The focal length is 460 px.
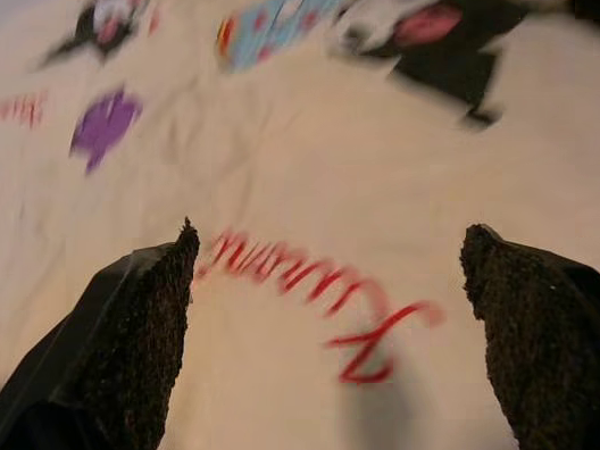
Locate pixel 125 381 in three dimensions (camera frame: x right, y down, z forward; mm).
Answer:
(-26, 23, 67)

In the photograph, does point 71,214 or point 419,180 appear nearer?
point 419,180

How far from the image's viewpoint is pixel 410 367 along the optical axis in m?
0.17

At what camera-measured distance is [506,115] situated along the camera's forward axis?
23.8cm

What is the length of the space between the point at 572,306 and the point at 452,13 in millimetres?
299

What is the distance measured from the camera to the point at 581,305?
0.07 m

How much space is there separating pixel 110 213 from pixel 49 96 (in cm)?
30.9

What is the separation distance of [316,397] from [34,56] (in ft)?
2.28

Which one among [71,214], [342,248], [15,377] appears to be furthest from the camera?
[71,214]

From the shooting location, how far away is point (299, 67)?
338 mm

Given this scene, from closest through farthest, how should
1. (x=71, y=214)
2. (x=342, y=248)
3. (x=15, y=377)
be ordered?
(x=15, y=377)
(x=342, y=248)
(x=71, y=214)

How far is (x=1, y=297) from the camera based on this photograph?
0.31 meters

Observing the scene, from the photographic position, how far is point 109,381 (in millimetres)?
63

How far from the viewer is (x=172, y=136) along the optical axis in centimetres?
35.5

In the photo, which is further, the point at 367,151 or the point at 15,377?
the point at 367,151

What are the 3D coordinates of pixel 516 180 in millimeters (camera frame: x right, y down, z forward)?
(97, -20, 207)

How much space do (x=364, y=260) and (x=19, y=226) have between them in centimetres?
30.0

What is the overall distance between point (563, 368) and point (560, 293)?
0.01m

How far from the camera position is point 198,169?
313mm

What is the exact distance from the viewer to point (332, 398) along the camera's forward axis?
0.601 feet

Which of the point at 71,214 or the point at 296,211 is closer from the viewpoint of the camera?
the point at 296,211

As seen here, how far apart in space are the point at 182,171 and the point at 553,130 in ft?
0.75

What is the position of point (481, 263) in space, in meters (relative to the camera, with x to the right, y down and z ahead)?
(0.040, 0.008, 0.103)
